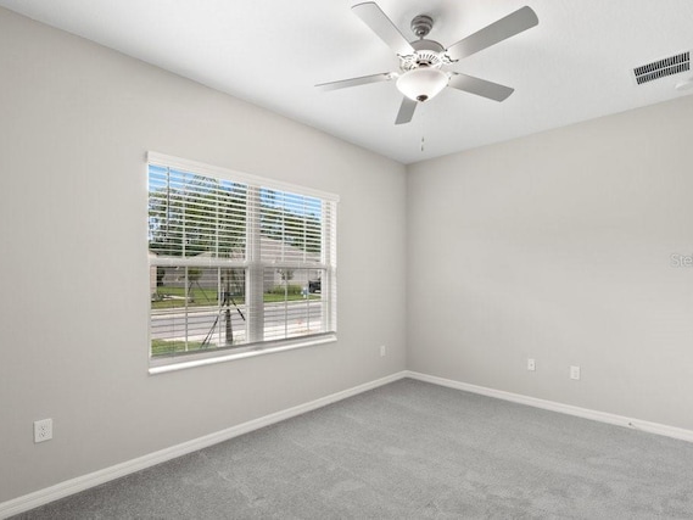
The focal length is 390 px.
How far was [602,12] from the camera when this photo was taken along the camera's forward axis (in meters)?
2.11

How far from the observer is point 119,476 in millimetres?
2502

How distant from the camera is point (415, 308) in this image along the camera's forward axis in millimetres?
4837

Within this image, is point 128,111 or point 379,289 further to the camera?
point 379,289

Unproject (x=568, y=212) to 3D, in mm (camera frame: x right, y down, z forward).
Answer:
(2098, -449, 3684)

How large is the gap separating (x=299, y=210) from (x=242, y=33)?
5.40 ft

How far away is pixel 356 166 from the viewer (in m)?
4.28

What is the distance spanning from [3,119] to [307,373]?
2.82m

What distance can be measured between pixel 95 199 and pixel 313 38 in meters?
1.67

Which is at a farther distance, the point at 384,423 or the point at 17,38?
the point at 384,423

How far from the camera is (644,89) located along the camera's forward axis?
2.95 meters

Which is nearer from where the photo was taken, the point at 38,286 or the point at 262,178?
the point at 38,286

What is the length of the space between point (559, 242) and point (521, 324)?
0.89 m

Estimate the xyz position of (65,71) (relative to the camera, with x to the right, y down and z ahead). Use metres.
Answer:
(-1.66, -1.12, 2.36)

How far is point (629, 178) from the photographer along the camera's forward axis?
132 inches

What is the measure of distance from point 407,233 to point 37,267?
3.70 meters

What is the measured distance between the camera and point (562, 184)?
3.73 m

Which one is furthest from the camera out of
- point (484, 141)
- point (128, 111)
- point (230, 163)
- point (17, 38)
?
point (484, 141)

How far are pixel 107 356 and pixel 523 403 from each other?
3.65 metres

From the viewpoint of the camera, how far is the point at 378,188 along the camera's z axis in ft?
14.9

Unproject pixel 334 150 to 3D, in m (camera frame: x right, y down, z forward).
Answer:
(-0.12, -1.13, 4.05)

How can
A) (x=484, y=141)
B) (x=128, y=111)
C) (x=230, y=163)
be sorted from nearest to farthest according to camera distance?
(x=128, y=111) → (x=230, y=163) → (x=484, y=141)

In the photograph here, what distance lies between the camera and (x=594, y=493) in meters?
2.31
